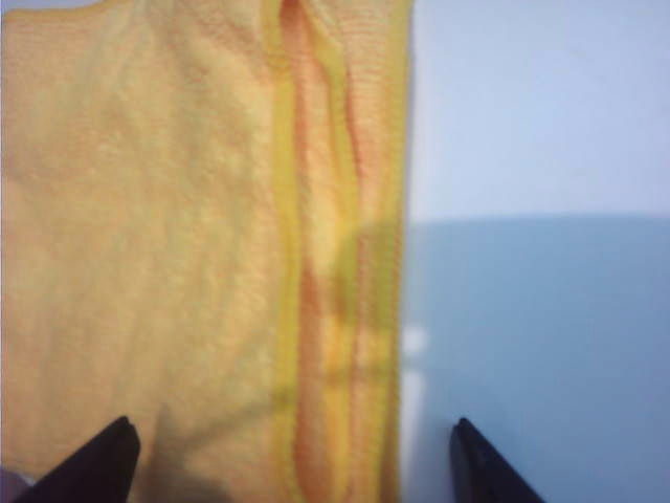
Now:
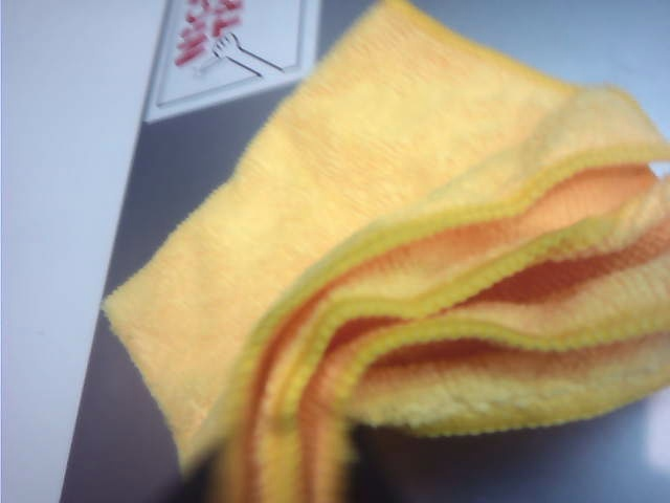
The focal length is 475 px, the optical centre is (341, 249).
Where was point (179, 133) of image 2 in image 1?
out of view
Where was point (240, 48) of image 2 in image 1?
out of view
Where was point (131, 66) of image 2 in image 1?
out of view
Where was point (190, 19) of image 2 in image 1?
out of view
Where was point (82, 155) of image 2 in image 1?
out of view
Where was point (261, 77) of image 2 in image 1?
out of view
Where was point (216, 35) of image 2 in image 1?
out of view
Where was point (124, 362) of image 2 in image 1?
out of view
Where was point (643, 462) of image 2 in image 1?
out of view
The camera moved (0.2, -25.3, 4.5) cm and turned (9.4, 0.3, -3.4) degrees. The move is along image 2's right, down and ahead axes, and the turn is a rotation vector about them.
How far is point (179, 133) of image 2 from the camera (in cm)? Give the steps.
Match in image 1: out of view, so can't triangulate
Depth: about 22.0 cm
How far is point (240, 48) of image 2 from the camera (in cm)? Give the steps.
Match in image 1: out of view, so can't triangulate
Depth: about 22.4 cm
